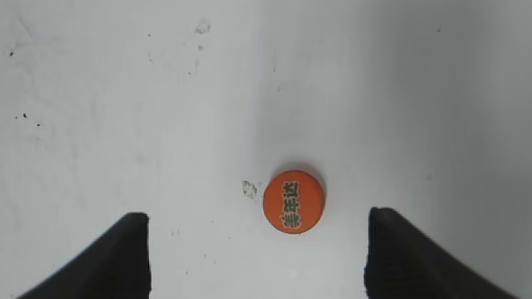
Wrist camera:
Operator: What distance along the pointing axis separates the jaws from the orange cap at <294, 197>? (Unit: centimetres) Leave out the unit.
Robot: 7.6
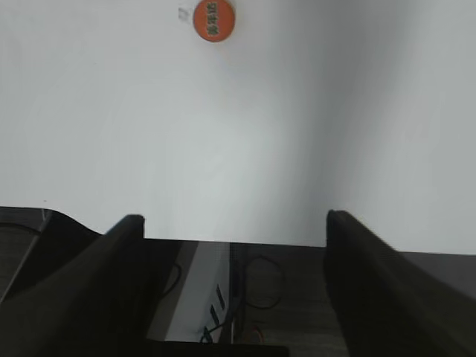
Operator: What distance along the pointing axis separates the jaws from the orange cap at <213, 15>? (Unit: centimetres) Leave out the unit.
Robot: 17.1
